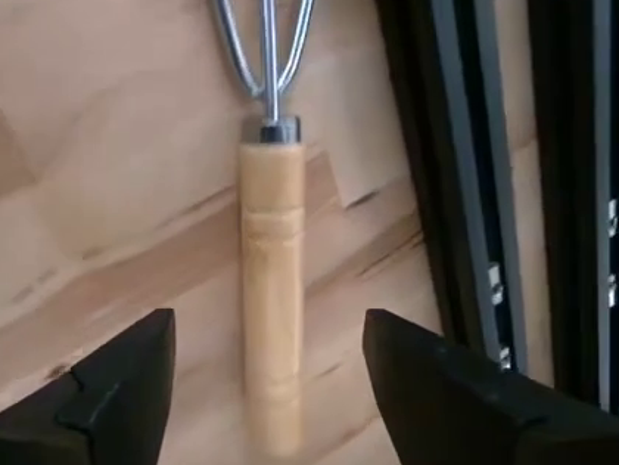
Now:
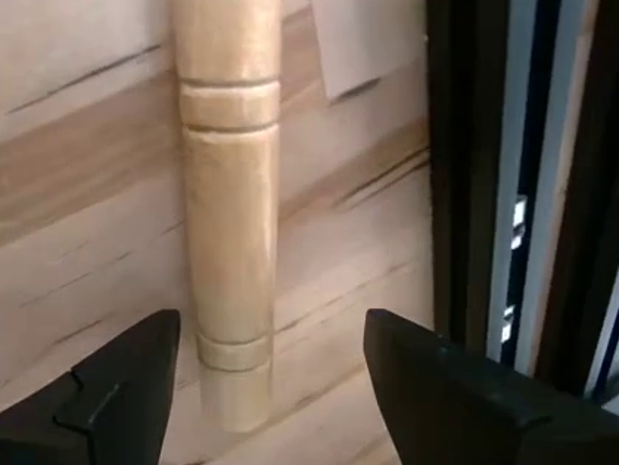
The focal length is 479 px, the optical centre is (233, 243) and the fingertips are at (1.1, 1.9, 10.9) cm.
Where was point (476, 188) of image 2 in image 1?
[456, 258]
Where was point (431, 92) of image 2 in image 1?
[417, 193]
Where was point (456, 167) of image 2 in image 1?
[443, 243]
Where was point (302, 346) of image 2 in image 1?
[340, 387]
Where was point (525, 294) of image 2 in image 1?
[515, 339]
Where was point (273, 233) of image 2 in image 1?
[301, 299]
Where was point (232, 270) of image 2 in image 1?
[272, 328]
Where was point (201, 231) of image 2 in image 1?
[251, 303]
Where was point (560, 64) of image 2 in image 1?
[500, 167]
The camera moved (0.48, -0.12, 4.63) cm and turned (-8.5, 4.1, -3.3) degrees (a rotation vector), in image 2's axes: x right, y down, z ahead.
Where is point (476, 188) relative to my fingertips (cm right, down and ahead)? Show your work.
Match in image 1: (456, 258)
Lens distortion: small
With the camera's turn undone = (456, 258) rotated by (8.5, -4.1, 3.3) degrees = (417, 199)
Shift in x = 417 − 476 = -59 px
Pixels from centre = 417 − 233 = 184 px
Depth = (focal length × move right − pixels from centre × move ahead) ÷ shift = (479 × 0.48 − 184 × 4.63) ÷ (-59) = (229.92 − 851.92) ÷ (-59) = -622 ÷ (-59) = 10.5 cm
Right of the camera = (x − centre x) × depth ÷ focal length = (476 − 233) × 10.5 ÷ 479 = 5.3 cm
Down from the camera = (y − centre y) × depth ÷ focal length = (188 − 243) × 10.5 ÷ 479 = -1.2 cm
From the fingertips = (right, down, depth) − fingertips = (5.3, -1.2, 10.5) − (1.1, 1.9, 10.9) = (4.2, -3.1, -0.4) cm
Between the fingers? no
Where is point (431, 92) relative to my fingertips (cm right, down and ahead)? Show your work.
Match in image 1: (417, 193)
Lens distortion: small
With the camera's turn undone = (417, 193) rotated by (8.5, -4.1, 3.3) degrees = (387, 132)
Shift in x = 387 − 431 = -44 px
Pixels from centre = 387 − 233 = 154 px
Depth = (focal length × move right − pixels from centre × move ahead) ÷ shift = (479 × 0.48 − 154 × 4.63) ÷ (-44) = (229.92 − 713.02) ÷ (-44) = -483.1 ÷ (-44) = 11.0 cm
Right of the camera = (x − centre x) × depth ÷ focal length = (431 − 233) × 11.0 ÷ 479 = 4.5 cm
Down from the camera = (y − centre y) × depth ÷ focal length = (92 − 243) × 11.0 ÷ 479 = -3.5 cm
From the fingertips = (right, down, depth) − fingertips = (4.5, -3.5, 11.0) − (1.1, 1.9, 10.9) = (3.4, -5.4, 0.1) cm
Between the fingers? no
